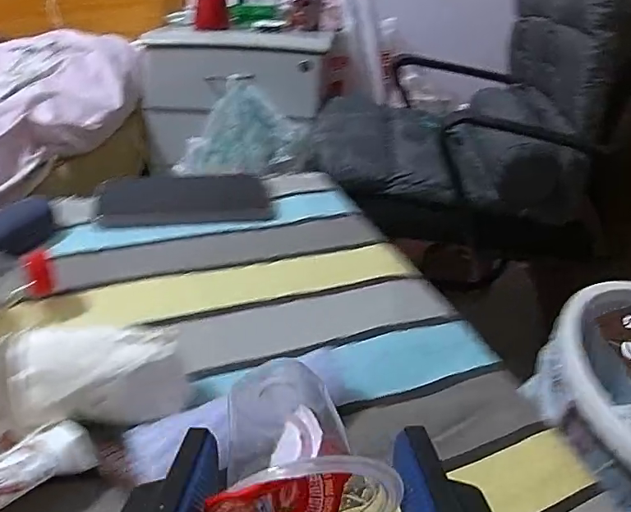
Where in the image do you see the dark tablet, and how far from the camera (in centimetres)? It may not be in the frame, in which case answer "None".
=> (x=184, y=201), 43 centimeters
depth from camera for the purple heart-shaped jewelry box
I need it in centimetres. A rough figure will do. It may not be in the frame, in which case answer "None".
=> None
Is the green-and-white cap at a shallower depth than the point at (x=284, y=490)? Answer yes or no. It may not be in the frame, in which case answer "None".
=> None
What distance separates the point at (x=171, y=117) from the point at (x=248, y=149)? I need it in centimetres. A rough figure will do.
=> about 19 centimeters
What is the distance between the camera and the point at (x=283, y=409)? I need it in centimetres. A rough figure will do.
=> about 11 centimeters
